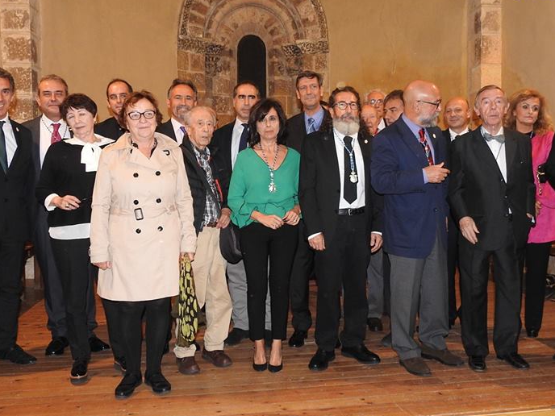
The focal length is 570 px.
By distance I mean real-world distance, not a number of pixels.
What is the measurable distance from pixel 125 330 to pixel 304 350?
1248 millimetres

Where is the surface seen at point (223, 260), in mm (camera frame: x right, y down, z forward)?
(-331, 317, 3494)

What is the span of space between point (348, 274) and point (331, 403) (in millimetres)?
801

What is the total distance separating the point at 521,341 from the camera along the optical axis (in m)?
3.88

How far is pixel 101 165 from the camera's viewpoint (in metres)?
2.92

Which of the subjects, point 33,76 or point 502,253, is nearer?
point 502,253

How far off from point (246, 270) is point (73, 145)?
122cm

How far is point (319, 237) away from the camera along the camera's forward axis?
10.7 ft

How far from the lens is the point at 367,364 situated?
346 cm

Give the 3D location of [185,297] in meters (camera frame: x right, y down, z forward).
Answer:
(-0.50, 0.49, 3.17)

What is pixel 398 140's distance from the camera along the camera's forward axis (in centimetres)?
327

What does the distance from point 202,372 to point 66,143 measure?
1543mm

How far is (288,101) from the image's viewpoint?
882 cm

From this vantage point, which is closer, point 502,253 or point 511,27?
point 502,253

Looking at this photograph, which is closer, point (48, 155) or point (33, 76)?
point (48, 155)

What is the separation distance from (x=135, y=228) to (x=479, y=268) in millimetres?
1977

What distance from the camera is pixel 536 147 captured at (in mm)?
4022

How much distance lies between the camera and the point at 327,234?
332cm

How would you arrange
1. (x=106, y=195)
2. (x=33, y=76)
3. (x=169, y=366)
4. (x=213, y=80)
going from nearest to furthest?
(x=106, y=195) → (x=169, y=366) → (x=33, y=76) → (x=213, y=80)

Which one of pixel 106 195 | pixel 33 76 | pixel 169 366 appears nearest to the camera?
pixel 106 195

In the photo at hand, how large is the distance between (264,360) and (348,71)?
5.82 m

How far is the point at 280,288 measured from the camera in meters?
3.31

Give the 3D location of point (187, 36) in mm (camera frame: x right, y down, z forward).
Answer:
(-1317, -2514, 8299)
